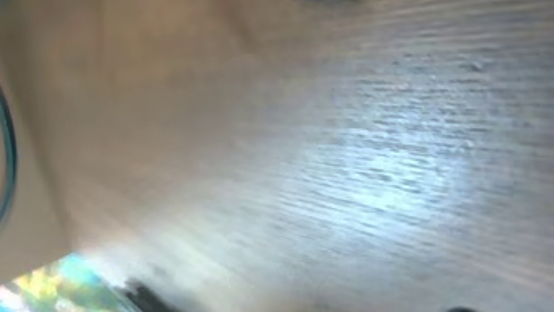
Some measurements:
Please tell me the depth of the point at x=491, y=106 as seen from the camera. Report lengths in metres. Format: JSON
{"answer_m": 0.139}
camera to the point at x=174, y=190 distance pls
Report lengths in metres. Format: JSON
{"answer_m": 0.347}
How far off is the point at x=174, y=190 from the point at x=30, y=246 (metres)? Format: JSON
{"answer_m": 0.594}
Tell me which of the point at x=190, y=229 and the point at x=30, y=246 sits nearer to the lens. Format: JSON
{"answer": "point at x=190, y=229"}
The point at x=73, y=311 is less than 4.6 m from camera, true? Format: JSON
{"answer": true}
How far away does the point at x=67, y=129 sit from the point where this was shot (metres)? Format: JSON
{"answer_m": 0.553}
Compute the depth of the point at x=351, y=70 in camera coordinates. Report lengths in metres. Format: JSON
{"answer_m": 0.173}
